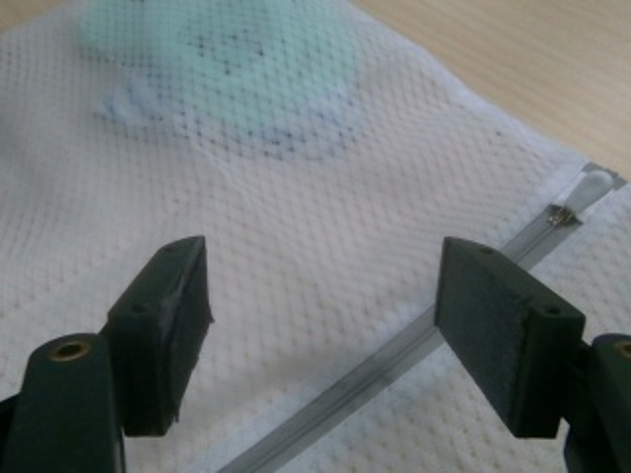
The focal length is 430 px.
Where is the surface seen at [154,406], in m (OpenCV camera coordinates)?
(-0.026, 0.028, 0.068)

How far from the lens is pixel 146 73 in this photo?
0.803 ft

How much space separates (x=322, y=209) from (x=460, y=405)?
9.9 centimetres

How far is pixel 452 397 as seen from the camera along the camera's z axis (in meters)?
0.159

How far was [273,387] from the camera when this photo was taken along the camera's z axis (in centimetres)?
16.1

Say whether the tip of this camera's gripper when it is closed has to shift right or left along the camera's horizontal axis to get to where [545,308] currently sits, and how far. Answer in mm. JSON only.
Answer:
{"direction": "right", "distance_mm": 38}

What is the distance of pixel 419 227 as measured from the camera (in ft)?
0.650

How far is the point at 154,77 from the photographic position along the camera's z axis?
241 mm

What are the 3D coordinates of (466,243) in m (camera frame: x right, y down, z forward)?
(0.034, 0.002, 0.100)

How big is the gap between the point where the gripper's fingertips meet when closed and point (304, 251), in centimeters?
7.9

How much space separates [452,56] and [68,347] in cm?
26.2

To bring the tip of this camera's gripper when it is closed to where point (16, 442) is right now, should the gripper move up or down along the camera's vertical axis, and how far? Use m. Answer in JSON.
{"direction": "down", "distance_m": 0.017}

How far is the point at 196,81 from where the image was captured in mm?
234

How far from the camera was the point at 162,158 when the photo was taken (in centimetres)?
21.7

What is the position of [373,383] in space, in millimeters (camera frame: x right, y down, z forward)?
(21, 54, 161)

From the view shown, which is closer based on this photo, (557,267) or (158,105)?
(557,267)

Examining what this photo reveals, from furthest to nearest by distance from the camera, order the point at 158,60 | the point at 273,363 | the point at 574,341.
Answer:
1. the point at 158,60
2. the point at 273,363
3. the point at 574,341

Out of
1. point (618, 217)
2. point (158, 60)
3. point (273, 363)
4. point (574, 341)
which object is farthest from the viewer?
point (158, 60)

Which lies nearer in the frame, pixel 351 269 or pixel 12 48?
pixel 351 269

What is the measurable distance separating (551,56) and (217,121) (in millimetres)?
197

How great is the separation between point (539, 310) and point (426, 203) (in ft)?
0.446

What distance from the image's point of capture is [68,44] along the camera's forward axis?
0.268 meters

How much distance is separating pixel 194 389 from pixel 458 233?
13.0 centimetres

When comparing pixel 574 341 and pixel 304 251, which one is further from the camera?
pixel 304 251

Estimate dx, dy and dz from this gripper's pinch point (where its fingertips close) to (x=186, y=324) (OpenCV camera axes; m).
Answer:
(-0.025, 0.010, -0.033)

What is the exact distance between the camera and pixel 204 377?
162 millimetres

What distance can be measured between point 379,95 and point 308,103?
0.136 feet
